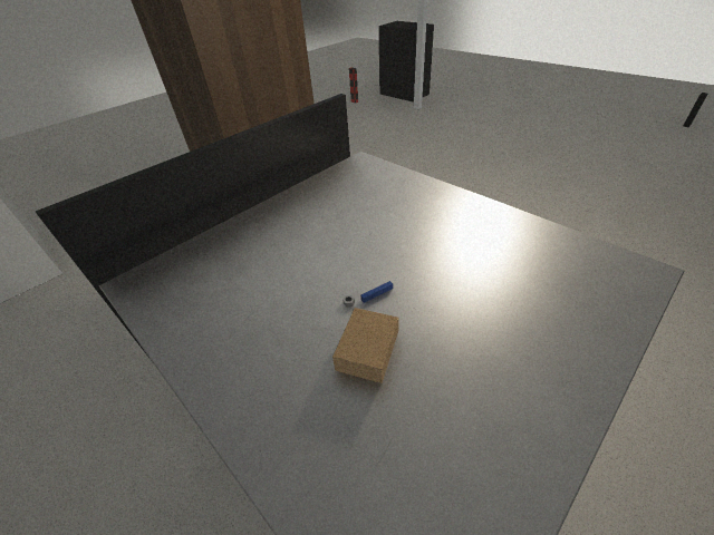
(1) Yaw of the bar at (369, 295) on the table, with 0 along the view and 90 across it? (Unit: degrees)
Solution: 62
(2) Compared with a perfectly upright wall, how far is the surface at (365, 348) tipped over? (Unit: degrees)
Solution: 90
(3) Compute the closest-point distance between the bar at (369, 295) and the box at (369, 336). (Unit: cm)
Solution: 4.6
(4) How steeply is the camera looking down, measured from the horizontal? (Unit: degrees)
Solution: 42
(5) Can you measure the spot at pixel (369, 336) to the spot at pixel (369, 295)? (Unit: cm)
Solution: 11.5
